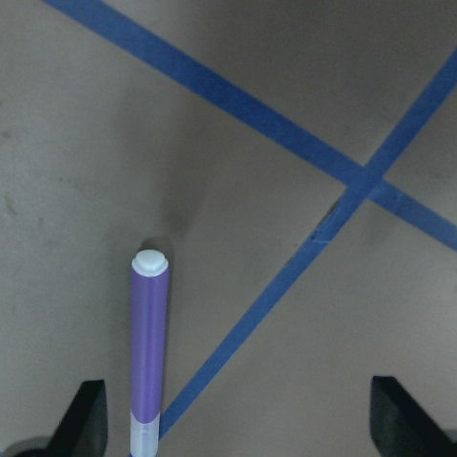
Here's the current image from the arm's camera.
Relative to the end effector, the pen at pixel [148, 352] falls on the left.
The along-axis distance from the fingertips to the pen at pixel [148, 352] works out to 46 millimetres.
